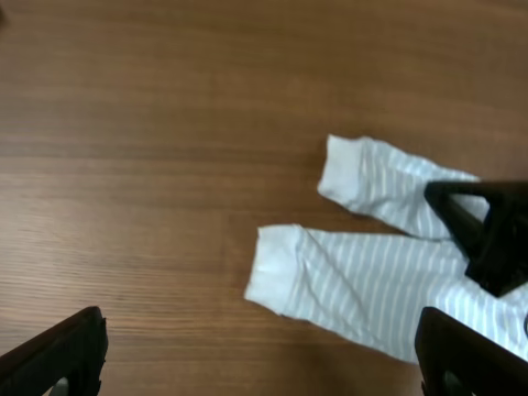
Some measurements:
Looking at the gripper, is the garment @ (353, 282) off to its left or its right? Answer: right
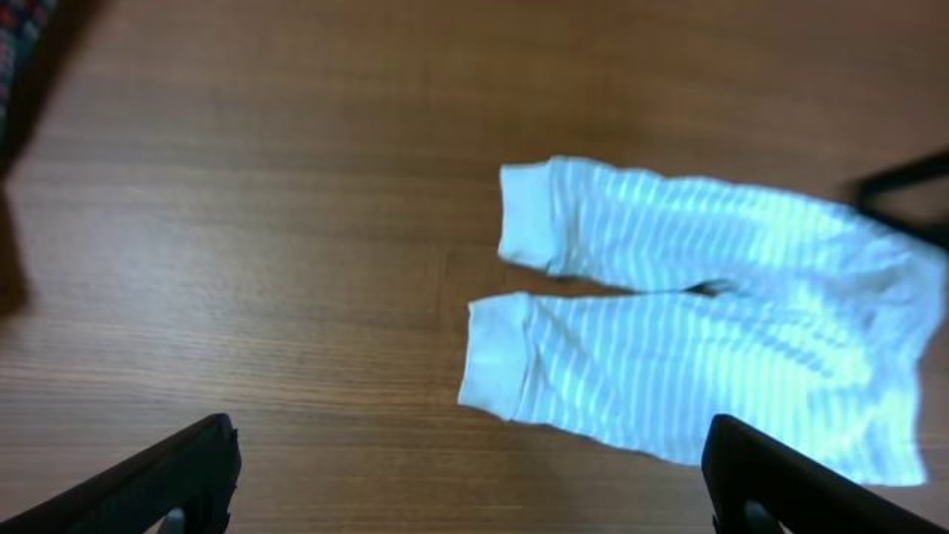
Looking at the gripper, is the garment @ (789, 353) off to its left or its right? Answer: right
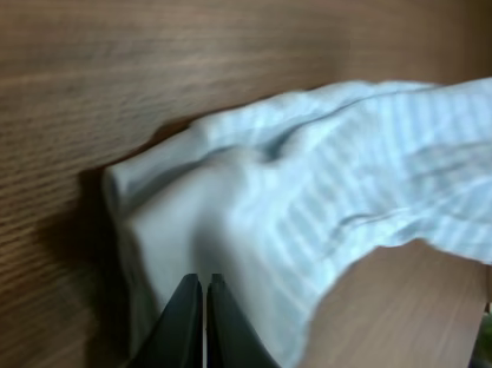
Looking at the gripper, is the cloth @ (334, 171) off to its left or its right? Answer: right
